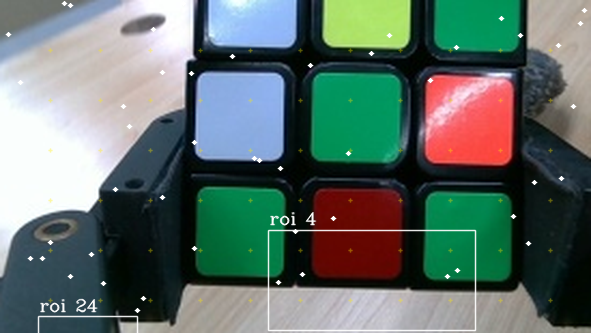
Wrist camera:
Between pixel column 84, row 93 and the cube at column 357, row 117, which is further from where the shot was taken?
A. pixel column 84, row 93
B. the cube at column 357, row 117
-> A
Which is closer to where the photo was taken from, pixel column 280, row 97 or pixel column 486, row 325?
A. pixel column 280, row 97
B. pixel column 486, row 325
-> A
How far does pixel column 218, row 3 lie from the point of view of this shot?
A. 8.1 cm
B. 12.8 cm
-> A
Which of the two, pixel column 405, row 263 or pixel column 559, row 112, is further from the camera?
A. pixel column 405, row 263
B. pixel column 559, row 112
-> B
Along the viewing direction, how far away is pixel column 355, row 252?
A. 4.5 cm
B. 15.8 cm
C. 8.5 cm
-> C
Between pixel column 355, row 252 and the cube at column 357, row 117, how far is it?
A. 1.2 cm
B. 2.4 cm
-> B
